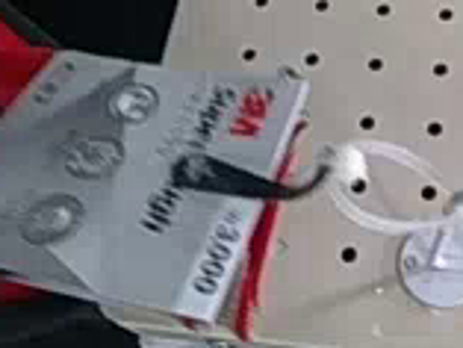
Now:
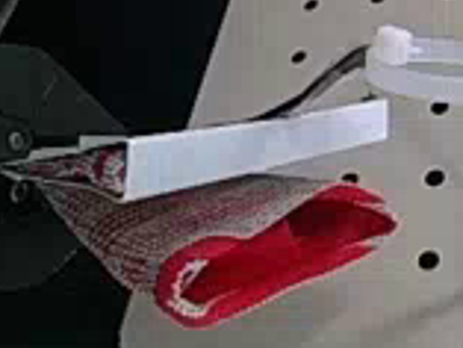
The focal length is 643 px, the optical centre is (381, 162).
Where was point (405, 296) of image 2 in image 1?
[329, 281]
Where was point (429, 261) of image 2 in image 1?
[349, 255]
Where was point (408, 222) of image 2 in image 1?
[335, 221]
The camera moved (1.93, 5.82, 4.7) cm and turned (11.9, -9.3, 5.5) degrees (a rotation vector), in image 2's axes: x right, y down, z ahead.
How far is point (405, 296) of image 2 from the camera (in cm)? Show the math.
Same point in image 1: (329, 281)
Lens distortion: small
With the camera's turn undone = (329, 281) rotated by (-11.9, 9.3, -5.5) degrees = (453, 427)
Parallax in y = 427 - 296 = 131 px
Pixels from centre = 427 - 162 = 265 px
Depth = (focal length * move down - pixels from centre * move ahead) / parallax = (643 * 5.82 - 265 * 4.7) / 131 = (3742.26 - 1245.5) / 131 = 2496.76 / 131 = 19.1 cm
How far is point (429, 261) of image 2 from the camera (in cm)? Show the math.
Same point in image 1: (349, 255)
Lens distortion: small
With the camera's turn undone = (349, 255) rotated by (-11.9, 9.3, -5.5) degrees = (471, 397)
Parallax in y = 397 - 261 = 136 px
Pixels from centre = 397 - 162 = 235 px
Depth = (focal length * move down - pixels from centre * move ahead) / parallax = (643 * 5.82 - 235 * 4.7) / 136 = (3742.26 - 1104.5) / 136 = 2637.76 / 136 = 19.4 cm
